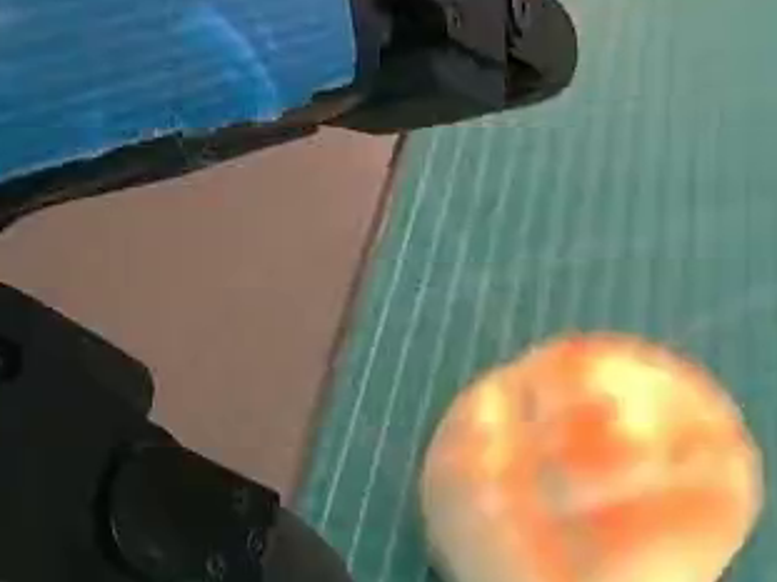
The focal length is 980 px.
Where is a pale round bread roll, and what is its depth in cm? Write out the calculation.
Location: (590, 473)
Edge pixels: (445, 414), (733, 558)
Size in the image = √((733 - 445)² + (558 - 414)²) = 322 px
Physical size ≈ 7.4 cm
Distance = focal length × physical size / size in the image = 980 × 7.4 / 322 = 22.5 cm
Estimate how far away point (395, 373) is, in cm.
29.7
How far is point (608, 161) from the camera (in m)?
0.346
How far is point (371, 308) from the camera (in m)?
0.313
